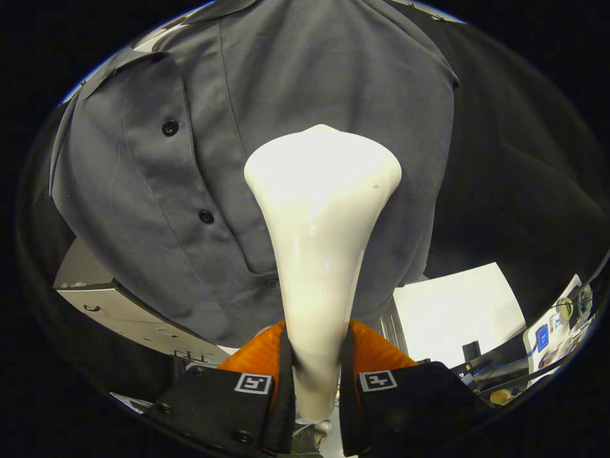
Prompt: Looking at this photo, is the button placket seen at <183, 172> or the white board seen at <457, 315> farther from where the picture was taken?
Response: white board

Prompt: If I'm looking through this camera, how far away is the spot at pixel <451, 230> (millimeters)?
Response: 931

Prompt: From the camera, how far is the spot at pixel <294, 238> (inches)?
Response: 4.2

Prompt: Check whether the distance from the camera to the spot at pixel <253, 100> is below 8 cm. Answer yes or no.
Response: No

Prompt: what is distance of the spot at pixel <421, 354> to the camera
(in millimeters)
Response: 440

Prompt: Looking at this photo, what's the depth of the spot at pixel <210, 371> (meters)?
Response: 0.060

